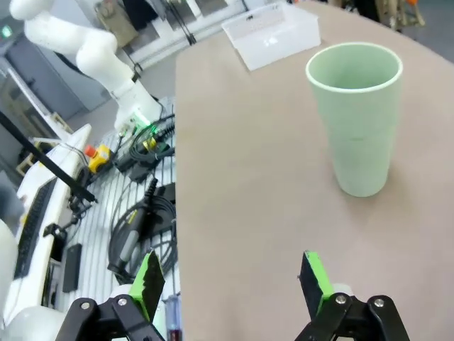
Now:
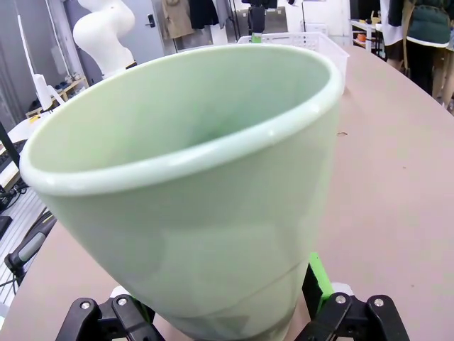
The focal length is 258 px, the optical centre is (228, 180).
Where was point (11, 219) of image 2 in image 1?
[81, 245]
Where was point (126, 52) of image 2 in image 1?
[126, 66]
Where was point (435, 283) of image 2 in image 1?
[424, 125]
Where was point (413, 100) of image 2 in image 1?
[370, 32]
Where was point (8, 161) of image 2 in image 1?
[46, 202]
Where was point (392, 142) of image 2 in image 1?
hidden
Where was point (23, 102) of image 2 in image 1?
[8, 158]
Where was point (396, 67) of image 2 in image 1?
[339, 2]
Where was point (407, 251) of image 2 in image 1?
[402, 116]
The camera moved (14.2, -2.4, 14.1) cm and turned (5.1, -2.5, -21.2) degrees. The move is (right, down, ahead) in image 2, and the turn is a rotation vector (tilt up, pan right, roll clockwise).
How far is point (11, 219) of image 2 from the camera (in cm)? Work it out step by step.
In image 1: (81, 245)
Lens distortion: too large to triangulate
Estimated depth ≈ 52.3 cm
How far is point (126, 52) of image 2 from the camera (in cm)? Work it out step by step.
In image 1: (126, 66)
Lens distortion: too large to triangulate
Estimated depth ≈ 66.7 cm
